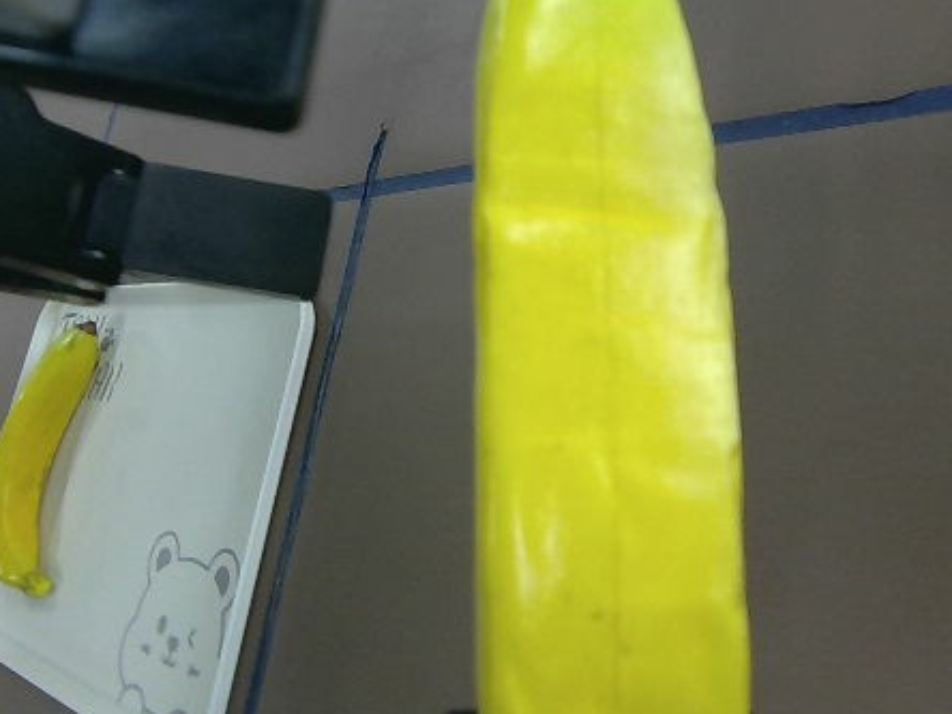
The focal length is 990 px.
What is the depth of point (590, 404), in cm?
10.1
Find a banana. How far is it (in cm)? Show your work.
Pixel: (61, 378)
Edges: (8, 585), (58, 337)
Apparent size = √((58 - 8)² + (585 - 337)²) = 253 px
Physical size ≈ 17.4 cm
Depth = focal length × physical size / apparent size = 990 × 17.4 / 253 = 68.1 cm
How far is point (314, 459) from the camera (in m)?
0.529
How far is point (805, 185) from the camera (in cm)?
37.7
